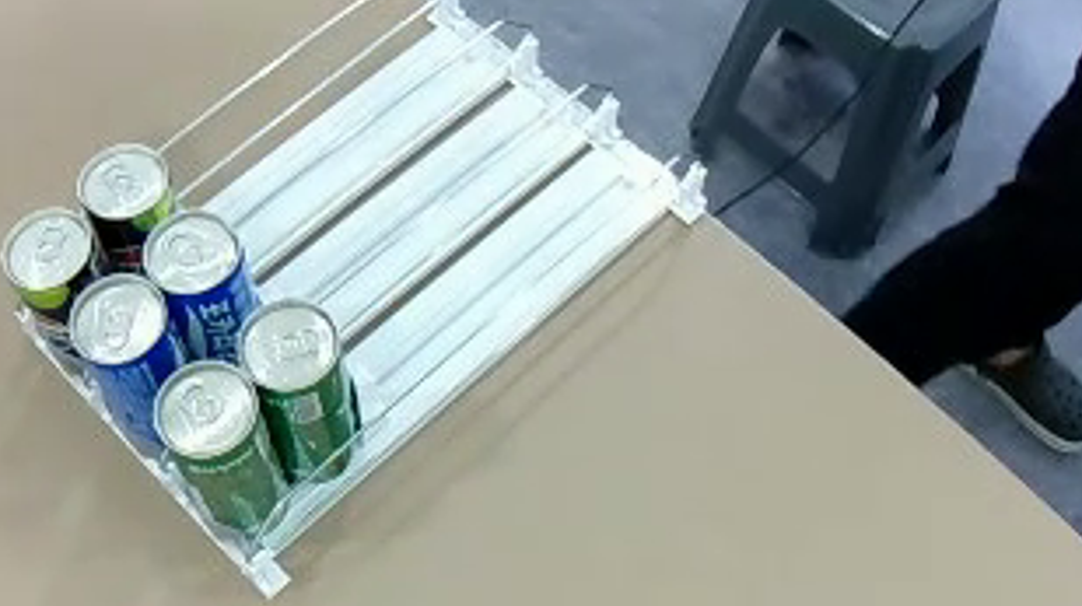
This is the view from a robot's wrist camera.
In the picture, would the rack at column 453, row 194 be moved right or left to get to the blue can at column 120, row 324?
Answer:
Left
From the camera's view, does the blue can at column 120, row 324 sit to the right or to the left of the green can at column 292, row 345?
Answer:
Left
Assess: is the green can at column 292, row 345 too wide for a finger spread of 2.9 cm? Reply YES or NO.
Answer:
YES
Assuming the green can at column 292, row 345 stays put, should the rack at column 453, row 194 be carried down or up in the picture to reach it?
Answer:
Down
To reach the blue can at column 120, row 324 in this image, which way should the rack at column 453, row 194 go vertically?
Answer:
Down
